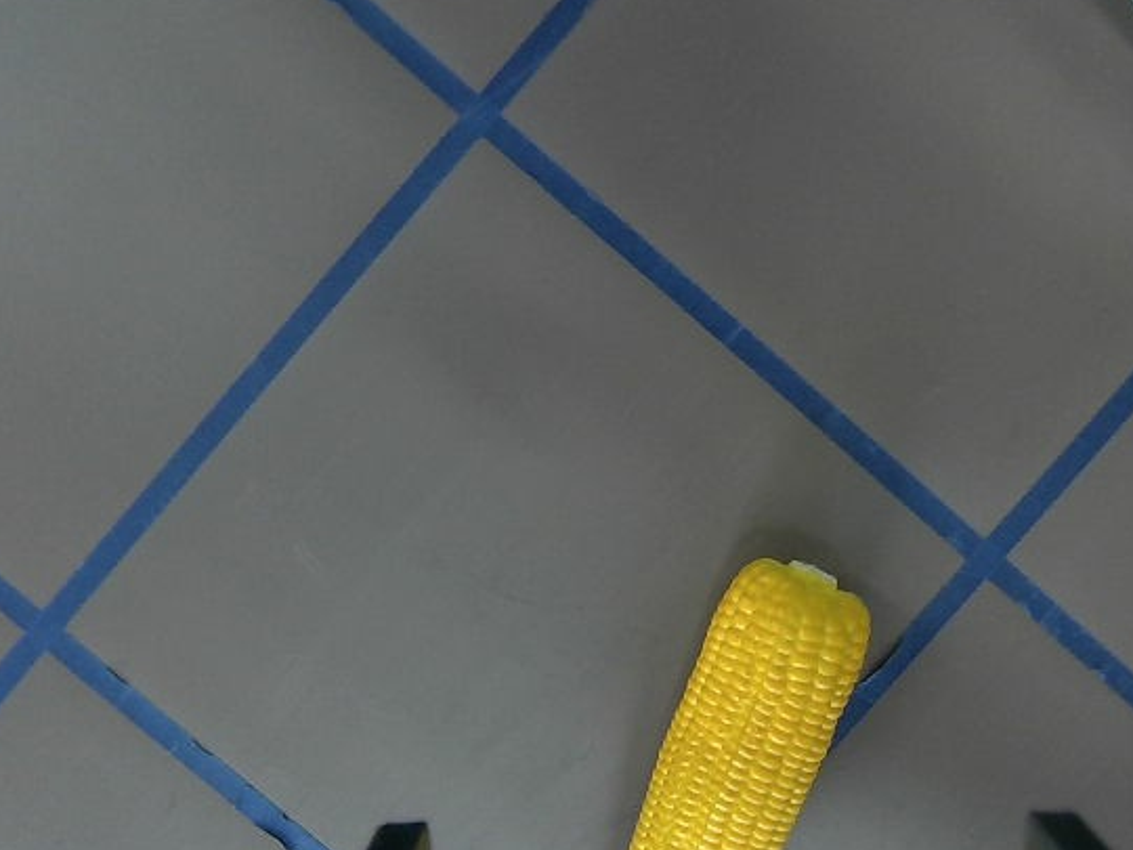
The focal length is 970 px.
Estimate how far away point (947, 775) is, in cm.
35.4
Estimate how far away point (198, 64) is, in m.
0.333
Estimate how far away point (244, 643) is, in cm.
34.6
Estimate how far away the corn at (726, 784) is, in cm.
31.2
